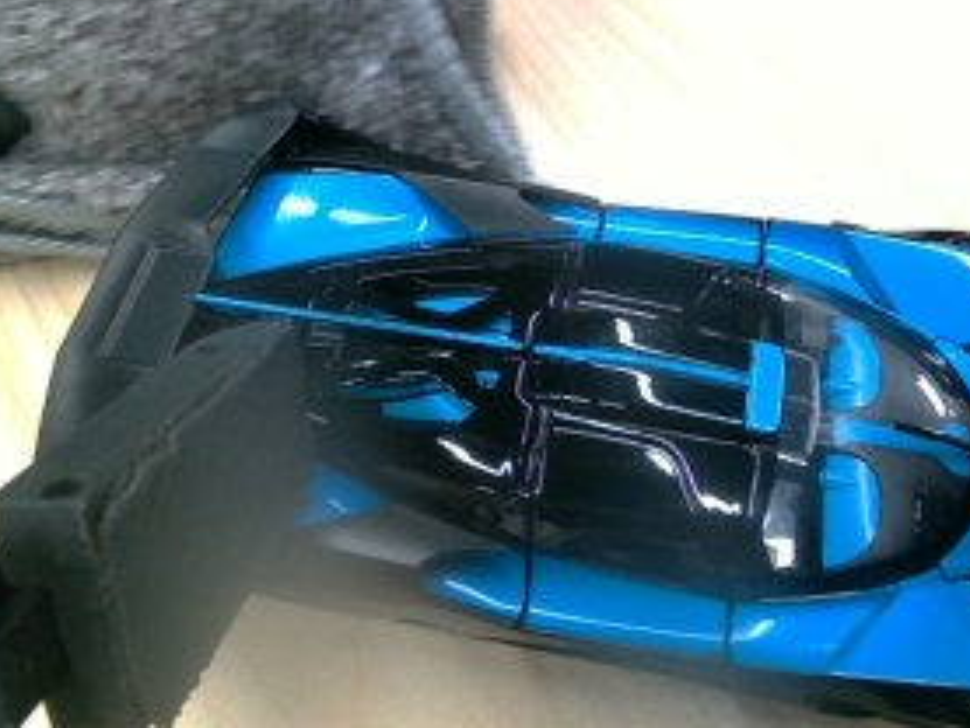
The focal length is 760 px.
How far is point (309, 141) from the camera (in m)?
0.12
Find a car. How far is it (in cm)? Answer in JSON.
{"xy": [656, 407], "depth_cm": 9.1}
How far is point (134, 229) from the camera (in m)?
0.11
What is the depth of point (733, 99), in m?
0.16
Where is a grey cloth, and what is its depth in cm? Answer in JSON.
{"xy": [183, 1], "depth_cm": 10.2}
